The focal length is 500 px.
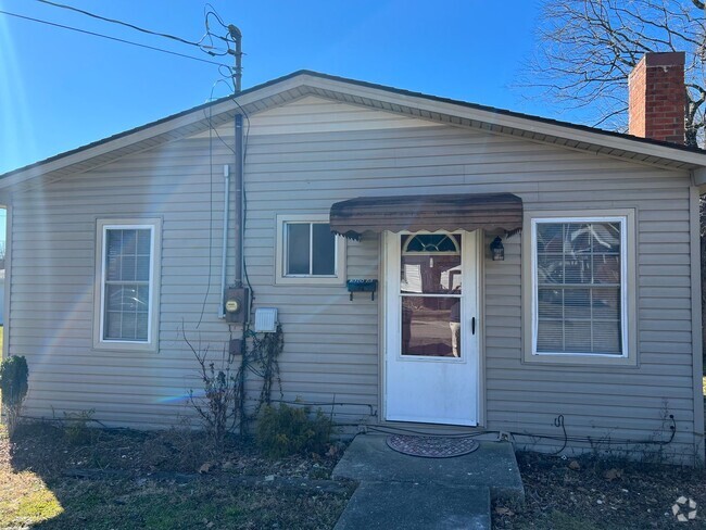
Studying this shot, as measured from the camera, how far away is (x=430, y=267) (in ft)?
18.4

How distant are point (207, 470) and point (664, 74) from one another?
638 centimetres

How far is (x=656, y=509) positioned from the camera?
13.4ft

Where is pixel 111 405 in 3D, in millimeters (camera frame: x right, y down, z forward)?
(-3018, 1757, 6211)

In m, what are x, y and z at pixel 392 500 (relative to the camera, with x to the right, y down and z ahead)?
(0.32, 1.88, 3.98)

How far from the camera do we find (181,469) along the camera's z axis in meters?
4.88

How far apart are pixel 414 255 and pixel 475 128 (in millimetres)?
1561

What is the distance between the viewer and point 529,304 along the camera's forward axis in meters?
5.31

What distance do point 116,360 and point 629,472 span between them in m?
5.84

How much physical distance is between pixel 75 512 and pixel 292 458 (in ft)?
6.37

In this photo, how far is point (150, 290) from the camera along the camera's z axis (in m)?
6.16

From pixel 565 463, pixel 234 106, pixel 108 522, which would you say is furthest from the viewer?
pixel 234 106

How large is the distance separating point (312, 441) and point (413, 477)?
1256 mm

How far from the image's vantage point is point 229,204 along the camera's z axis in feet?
19.8

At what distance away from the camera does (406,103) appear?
5.44 m

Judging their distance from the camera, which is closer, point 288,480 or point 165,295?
point 288,480

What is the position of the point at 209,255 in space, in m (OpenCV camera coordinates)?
(-1.76, -0.11, 6.07)

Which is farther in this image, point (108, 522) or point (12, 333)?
point (12, 333)

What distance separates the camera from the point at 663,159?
4965mm

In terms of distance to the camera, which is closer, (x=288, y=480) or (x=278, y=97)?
(x=288, y=480)

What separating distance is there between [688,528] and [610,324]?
2009 mm

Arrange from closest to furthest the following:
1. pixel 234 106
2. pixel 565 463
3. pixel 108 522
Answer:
1. pixel 108 522
2. pixel 565 463
3. pixel 234 106

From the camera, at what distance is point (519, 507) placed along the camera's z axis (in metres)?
4.01
